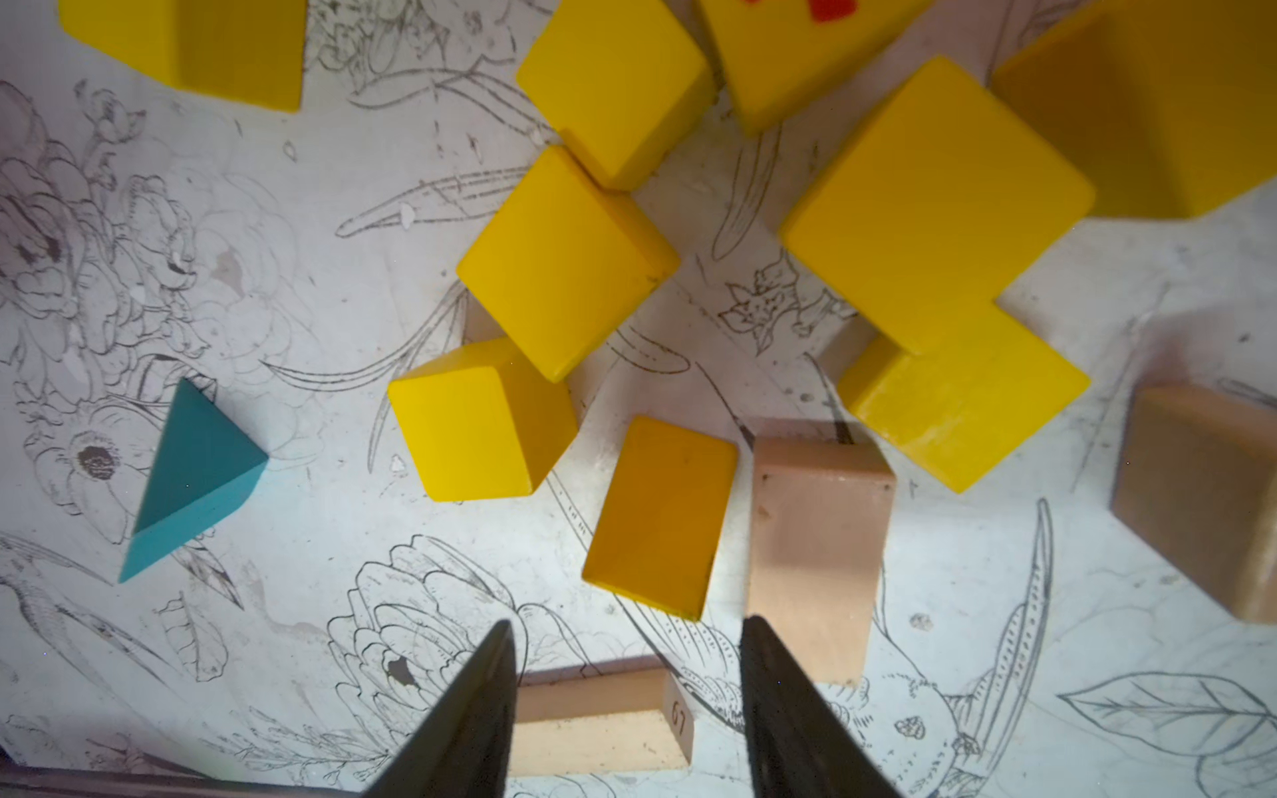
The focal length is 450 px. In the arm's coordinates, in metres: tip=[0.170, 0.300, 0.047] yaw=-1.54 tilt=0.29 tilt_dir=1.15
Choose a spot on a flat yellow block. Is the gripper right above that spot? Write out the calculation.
Flat yellow block: at (661, 515)
Where the gripper would land: (642, 604)
Offset right in the picture ≈ 0.001 m
Offset up in the picture ≈ 0.016 m
Picture right, in the arm's axes = (cos(yaw), sin(yaw)) = (cos(-1.54), sin(-1.54)) = (0.031, -1.000)
Picture up, in the arm's axes = (-sin(yaw), cos(yaw)) = (1.000, 0.031)
Move = offset right × picture right + offset up × picture up = 0.001 × (0.031, -1.000) + 0.016 × (1.000, 0.031) = (0.016, -0.001) m
Goal = tip + move = (0.170, 0.300) + (0.016, -0.001) = (0.186, 0.299) m
Length of the move = √(0.016² + (-0.001)²) = 0.016 m
Lined up (within 0.02 m)? 0.016 < 0.02, so yes
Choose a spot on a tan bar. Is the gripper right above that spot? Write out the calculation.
Tan bar: at (594, 719)
Where the gripper would land: (642, 604)
Offset right in the picture ≈ -0.018 m
Offset up in the picture ≈ -0.062 m
Picture right, in the arm's axes = (cos(yaw), sin(yaw)) = (cos(-1.54), sin(-1.54)) = (0.031, -1.000)
Picture up, in the arm's axes = (-sin(yaw), cos(yaw)) = (1.000, 0.031)
Move = offset right × picture right + offset up × picture up = -0.018 × (0.031, -1.000) + (-0.062) × (1.000, 0.031) = (-0.063, 0.016) m
Goal = tip + move = (0.170, 0.300) + (-0.063, 0.016) = (0.107, 0.316) m
Length of the move = √((-0.063)² + 0.016²) = 0.065 m
Lined up (within 0.02 m)? 0.065 ≥ 0.02, so no
